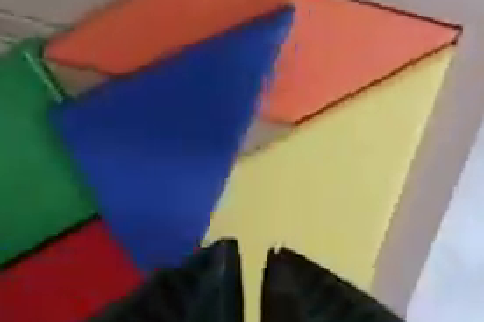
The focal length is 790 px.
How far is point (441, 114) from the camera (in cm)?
14.4
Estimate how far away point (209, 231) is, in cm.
15.4
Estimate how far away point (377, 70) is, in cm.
14.0
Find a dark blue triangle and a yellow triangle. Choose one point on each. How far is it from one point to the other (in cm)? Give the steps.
Dark blue triangle: pixel (155, 137), depth ≈ 14.3 cm
Yellow triangle: pixel (314, 195), depth ≈ 15.0 cm
Difference in the image plane ≈ 3.1 cm
Depth difference = 15.0 - 14.3 = 0.7 cm
Total distance = √(difference in the image plane² + depth difference²) = √(3.1² + 0.7²) = 3.2 cm
